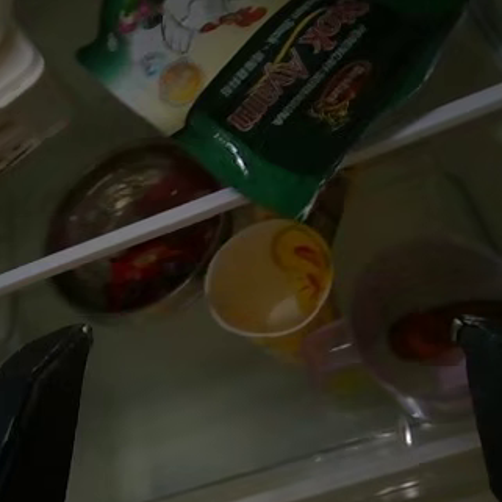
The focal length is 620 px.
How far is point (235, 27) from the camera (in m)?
0.325
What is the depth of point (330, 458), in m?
0.461
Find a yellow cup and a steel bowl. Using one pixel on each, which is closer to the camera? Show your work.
Yellow cup: at (269, 280), depth ~ 43.7 cm
Steel bowl: at (147, 179), depth ~ 54.2 cm
Compare the depths: 43.7 < 54.2
Closer to the camera: yellow cup
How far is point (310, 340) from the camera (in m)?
0.403
